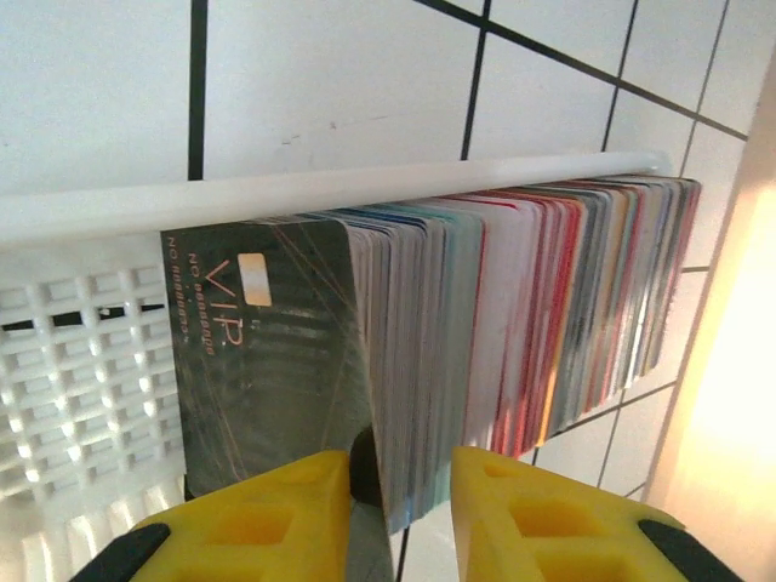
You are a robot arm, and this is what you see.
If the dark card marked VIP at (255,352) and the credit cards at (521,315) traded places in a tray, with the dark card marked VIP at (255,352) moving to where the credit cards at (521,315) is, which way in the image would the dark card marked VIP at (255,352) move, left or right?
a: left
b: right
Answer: b
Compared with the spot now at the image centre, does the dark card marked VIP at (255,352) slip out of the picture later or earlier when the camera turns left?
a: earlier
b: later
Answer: b
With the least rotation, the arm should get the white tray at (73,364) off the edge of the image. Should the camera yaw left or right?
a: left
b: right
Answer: b
